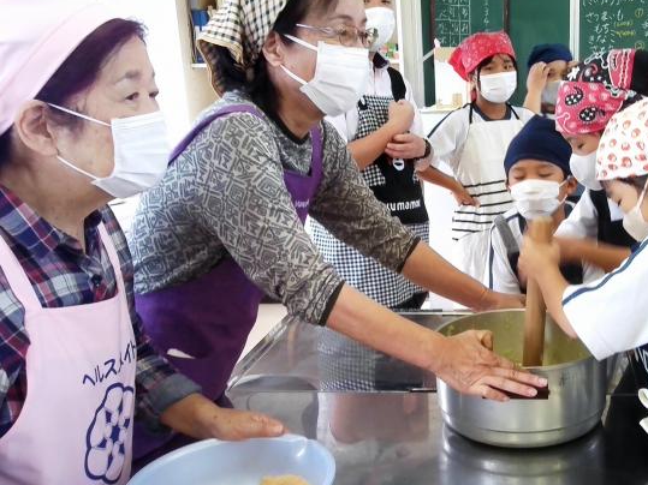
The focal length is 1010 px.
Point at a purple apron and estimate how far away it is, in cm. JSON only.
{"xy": [213, 299], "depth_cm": 174.6}
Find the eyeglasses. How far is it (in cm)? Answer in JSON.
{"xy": [346, 35], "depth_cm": 178.1}
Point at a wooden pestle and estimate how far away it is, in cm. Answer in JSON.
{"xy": [535, 299], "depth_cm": 160.1}
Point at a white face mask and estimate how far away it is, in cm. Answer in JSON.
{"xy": [131, 153], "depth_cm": 141.3}
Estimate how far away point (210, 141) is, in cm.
157.4
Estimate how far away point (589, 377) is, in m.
1.481
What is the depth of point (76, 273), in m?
1.384
